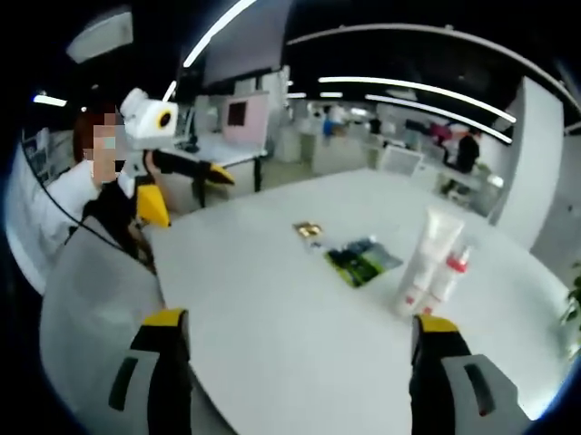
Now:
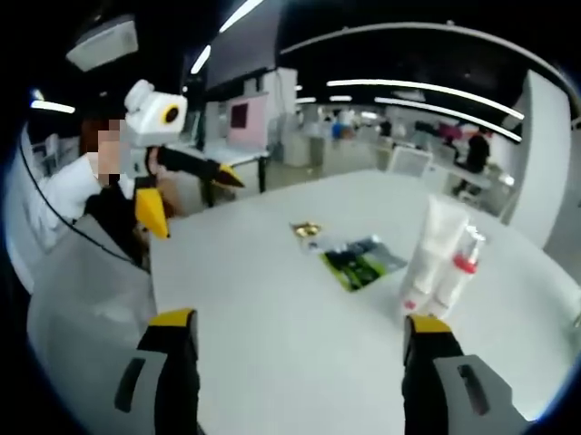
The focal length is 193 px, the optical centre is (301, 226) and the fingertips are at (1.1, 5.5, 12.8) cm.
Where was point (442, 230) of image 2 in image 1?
[438, 237]
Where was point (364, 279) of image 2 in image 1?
[365, 277]
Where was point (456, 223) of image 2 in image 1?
[450, 231]
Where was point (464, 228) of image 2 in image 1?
[457, 235]
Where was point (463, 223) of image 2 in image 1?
[457, 230]
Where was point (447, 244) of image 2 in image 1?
[442, 248]
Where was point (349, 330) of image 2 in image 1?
[355, 323]
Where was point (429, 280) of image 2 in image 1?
[427, 279]
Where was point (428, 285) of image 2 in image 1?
[426, 283]
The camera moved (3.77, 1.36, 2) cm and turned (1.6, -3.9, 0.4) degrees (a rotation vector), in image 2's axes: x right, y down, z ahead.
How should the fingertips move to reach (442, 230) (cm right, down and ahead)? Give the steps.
Match in image 1: (438, 237)
Lens distortion: too large to triangulate
Depth by eye ≈ 19.2 cm
Right of the camera ≈ 17.3 cm
Down from the camera ≈ 0.5 cm
From the fingertips = (right, down, depth) − fingertips = (17.3, 0.5, 19.2) − (1.1, 5.5, 12.8) = (16.2, -5.0, 6.4) cm
Between the fingers? no
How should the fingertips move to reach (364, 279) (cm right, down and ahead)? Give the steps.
Match in image 1: (365, 277)
Lens distortion: small
Corrected for the turn = (365, 277) rotated by (-1.6, 3.9, -0.4) degrees = (381, 284)
Disparity in x = 381 − 364 = 17 px
Pixels from centre = 381 − 301 = 80 px
Depth = (focal length × move right − pixels from centre × move ahead) / disparity = (193 × 3.77 − 80 × 2) / 17 = (727.61 − 160) / 17 = 567.61 / 17 = 33.4 cm
Right of the camera ≈ 11.6 cm
Down from the camera ≈ 9.9 cm
From the fingertips = (right, down, depth) − fingertips = (11.6, 9.9, 33.4) − (1.1, 5.5, 12.8) = (10.5, 4.4, 20.6) cm
Between the fingers? no
